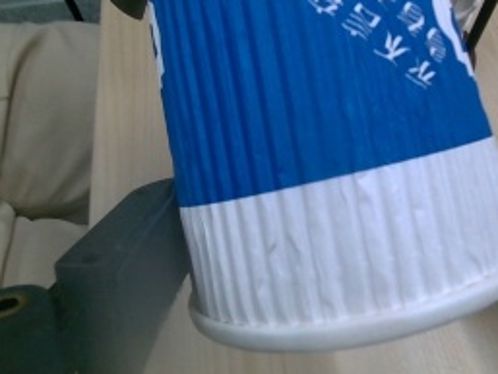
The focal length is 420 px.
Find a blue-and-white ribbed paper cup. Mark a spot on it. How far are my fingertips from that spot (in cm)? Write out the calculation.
Where the fingertips would meet: pixel (338, 200), depth ~ 11.2 cm
Blue-and-white ribbed paper cup: pixel (359, 237), depth ~ 5.7 cm
Forward = object depth - fingertip depth = 5.7 - 11.2 = -5.5 cm
Right of the fingertips ~ -0.1 cm
Down from the fingertips ~ 0.2 cm
Total distance = sqrt(forward**2 + right**2 + down**2) = sqrt((-5.5)**2 + (-0.1)**2 + 0.2**2) = 5.5 cm
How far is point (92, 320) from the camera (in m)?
0.061
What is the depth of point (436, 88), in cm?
6.1
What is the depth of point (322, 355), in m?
0.187
